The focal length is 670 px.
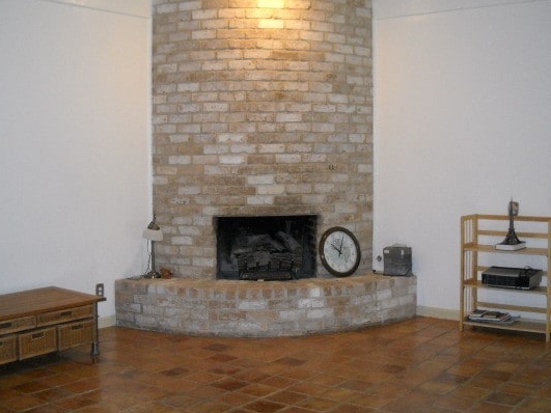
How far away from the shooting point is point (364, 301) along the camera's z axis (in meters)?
5.78

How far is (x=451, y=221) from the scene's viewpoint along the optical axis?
6.04m

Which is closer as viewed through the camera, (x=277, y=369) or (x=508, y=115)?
(x=277, y=369)

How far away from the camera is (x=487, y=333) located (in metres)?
5.63

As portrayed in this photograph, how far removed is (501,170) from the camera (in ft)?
18.9

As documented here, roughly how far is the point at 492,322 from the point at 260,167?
91.9 inches

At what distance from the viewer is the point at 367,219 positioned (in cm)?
637

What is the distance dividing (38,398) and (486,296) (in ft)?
12.5

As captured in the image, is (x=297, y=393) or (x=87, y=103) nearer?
(x=297, y=393)

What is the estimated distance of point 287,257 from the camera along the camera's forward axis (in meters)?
5.97

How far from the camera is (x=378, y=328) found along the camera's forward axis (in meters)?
5.80

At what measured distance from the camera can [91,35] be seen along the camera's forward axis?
5.61 meters

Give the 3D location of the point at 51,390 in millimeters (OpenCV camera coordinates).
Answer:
(-1435, 1179, 4251)

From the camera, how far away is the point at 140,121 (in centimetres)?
604

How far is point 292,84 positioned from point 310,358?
2399 millimetres

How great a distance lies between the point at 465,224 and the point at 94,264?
3.24 m

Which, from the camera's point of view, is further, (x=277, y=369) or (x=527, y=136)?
(x=527, y=136)

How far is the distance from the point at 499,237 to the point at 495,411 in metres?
2.22

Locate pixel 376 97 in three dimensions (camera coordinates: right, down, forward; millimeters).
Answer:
(956, -1041, 6364)

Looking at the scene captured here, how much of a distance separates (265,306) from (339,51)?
7.89 feet

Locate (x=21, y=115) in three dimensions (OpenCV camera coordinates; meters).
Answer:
(-1.97, -0.70, 5.12)
